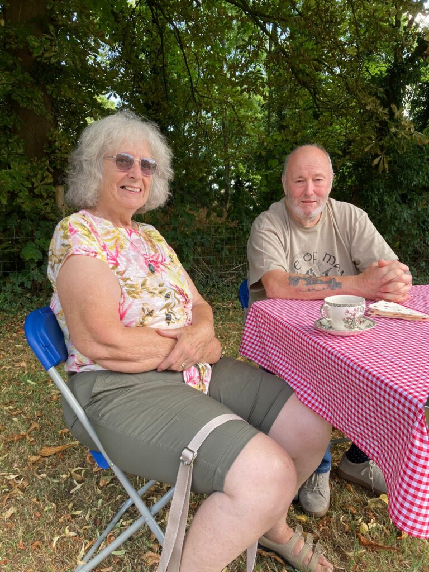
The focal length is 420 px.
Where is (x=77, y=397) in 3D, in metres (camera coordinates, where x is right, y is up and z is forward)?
(-0.51, -0.42, 1.55)

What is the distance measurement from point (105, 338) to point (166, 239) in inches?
185

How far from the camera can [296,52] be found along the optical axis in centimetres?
485

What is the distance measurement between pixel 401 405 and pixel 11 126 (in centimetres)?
529

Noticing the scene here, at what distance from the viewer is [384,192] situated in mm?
7188

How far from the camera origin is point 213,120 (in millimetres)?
6266

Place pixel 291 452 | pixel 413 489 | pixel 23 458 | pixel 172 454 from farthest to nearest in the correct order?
pixel 23 458
pixel 291 452
pixel 172 454
pixel 413 489

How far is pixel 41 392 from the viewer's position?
138 inches

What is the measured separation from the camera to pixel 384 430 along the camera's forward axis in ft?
3.78

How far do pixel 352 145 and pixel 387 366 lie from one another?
18.1ft

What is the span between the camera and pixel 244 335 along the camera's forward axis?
2020 mm

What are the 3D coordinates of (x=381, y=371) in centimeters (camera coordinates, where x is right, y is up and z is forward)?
(46, -23, 114)

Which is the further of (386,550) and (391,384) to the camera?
(386,550)

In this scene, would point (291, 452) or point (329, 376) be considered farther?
point (291, 452)

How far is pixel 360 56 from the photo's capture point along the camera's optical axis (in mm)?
4996

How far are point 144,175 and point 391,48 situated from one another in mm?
5281

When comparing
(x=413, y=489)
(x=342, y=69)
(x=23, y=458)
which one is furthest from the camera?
(x=342, y=69)

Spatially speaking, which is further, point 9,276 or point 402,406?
point 9,276

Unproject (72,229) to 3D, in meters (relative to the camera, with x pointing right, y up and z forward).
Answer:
(-0.54, 0.22, 1.59)

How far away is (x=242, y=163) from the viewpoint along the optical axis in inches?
298

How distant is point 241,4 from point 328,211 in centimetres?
373

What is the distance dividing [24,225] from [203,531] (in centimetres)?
518

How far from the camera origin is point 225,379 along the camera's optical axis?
1.85 metres
